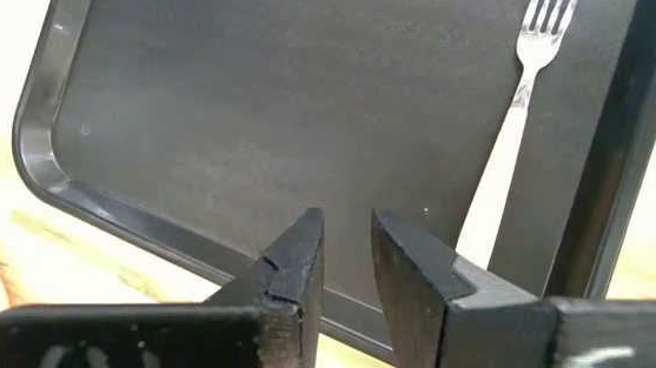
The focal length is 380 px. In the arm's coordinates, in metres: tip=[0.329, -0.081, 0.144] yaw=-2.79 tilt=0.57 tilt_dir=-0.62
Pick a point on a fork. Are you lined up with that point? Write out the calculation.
Fork: at (541, 33)
Spot straight below the gripper: (408, 209)
Error right in the image ≈ 0.083 m
Error up in the image ≈ 0.109 m
Image right, in the arm's axes = (cos(yaw), sin(yaw)) = (cos(-2.79), sin(-2.79)) = (-0.939, -0.344)
Image up, in the arm's axes = (-sin(yaw), cos(yaw)) = (0.344, -0.939)
Move = error right × image right + error up × image up = 0.083 × (-0.939, -0.344) + 0.109 × (0.344, -0.939) = (-0.040, -0.131) m
New position = tip + move = (0.329, -0.081) + (-0.040, -0.131) = (0.289, -0.212) m
Length of the move = √((-0.040)² + (-0.131)²) = 0.137 m
Lined up (within 0.02 m)? 0.137 ≥ 0.02, so no
